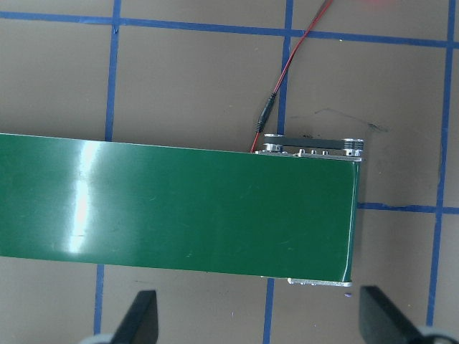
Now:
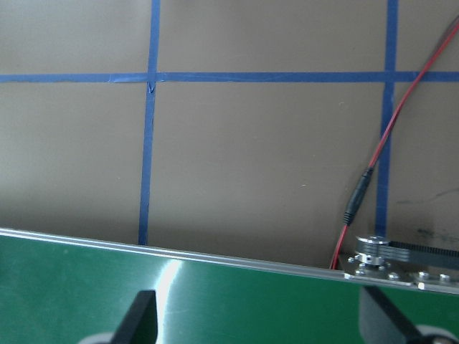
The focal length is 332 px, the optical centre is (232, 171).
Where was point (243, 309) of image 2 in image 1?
[189, 178]
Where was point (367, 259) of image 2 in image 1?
[270, 147]
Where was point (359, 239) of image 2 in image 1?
[265, 135]
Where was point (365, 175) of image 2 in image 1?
[271, 98]
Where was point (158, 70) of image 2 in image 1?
[121, 16]
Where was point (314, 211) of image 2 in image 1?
[237, 124]
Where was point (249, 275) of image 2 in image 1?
[193, 154]
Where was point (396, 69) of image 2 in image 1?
[292, 28]
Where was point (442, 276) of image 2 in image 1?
[312, 150]
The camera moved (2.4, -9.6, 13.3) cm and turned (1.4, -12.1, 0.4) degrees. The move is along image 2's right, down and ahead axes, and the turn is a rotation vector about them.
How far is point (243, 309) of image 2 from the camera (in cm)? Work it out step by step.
In image 1: (189, 178)
Lens distortion: small
With the camera's turn undone = (189, 178) rotated by (-1.4, 12.1, -0.4) degrees = (259, 186)
Parallax in y = 186 - 309 = -123 px
Pixels from centre = 186 - 171 = 15 px
Depth = (focal length * move down - pixels from centre * move ahead) / parallax = (332 * (-9.6) - 15 * 13.3) / (-123) = (-3187.2 - 199.5) / (-123) = -3386.7 / (-123) = 27.5 cm
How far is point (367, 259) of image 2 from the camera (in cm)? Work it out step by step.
In image 1: (270, 147)
Lens distortion: small
With the camera's turn undone = (270, 147) rotated by (-1.4, 12.1, -0.4) degrees = (344, 154)
Parallax in y = 154 - 259 = -105 px
Pixels from centre = 154 - 171 = -17 px
Depth = (focal length * move down - pixels from centre * move ahead) / parallax = (332 * (-9.6) - (-17) * 13.3) / (-105) = (-3187.2 - (-226.1)) / (-105) = -2961.1 / (-105) = 28.2 cm
